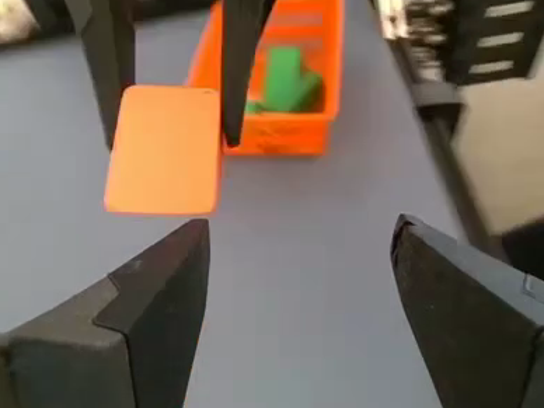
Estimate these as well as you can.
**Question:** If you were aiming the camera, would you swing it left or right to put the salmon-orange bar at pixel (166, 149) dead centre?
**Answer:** left

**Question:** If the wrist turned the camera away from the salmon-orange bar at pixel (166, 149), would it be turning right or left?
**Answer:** right

